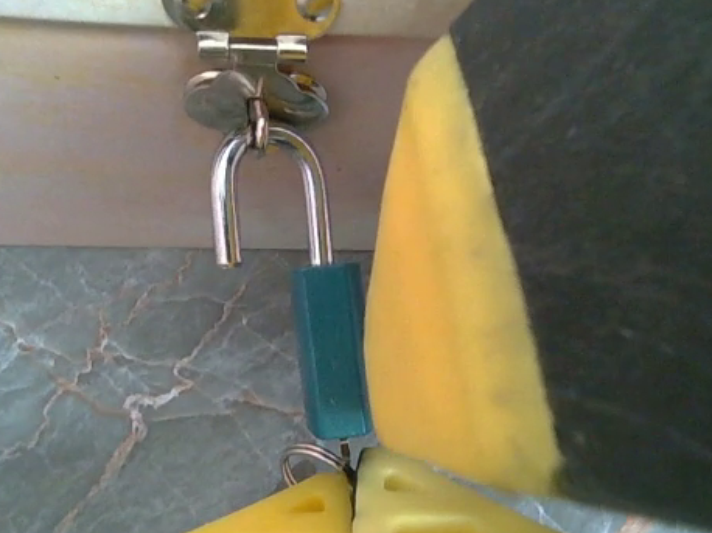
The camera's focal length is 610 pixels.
(1) Estimate the real-world distance between the shackle at [269, 191] and the point at [167, 235]. Measure in cm.
Solution: approximately 3.1 centimetres
(2) Who is nearer to the camera, the point at [403, 484] or the shackle at [269, 191]?
Solution: the point at [403, 484]
(3) Who is nearer to the camera, the point at [597, 521] or the point at [205, 2]?
Solution: the point at [205, 2]
(4) How far away from the viewer does the point at [333, 529] sit? Measure in cm.
Solution: approximately 7.1 centimetres
